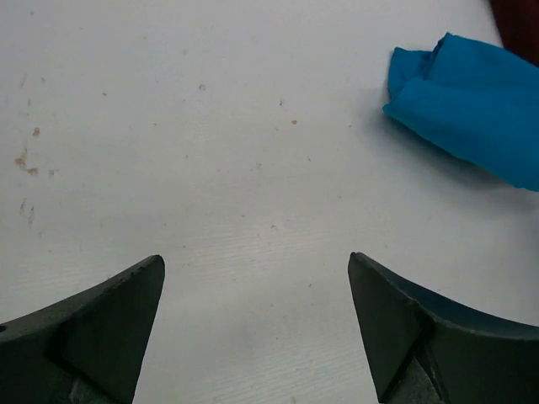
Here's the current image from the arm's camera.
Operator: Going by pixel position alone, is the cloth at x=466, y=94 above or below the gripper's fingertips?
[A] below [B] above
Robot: B
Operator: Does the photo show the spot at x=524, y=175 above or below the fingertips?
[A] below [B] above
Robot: B
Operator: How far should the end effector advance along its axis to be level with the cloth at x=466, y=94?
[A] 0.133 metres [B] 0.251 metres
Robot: B
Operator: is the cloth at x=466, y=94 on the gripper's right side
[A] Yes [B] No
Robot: A
